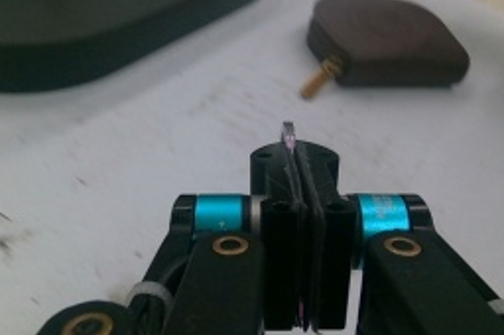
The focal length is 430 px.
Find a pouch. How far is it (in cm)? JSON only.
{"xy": [386, 40], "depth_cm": 28.6}
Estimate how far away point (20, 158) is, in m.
0.20
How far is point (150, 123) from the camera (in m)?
0.23
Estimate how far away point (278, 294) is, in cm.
8.5
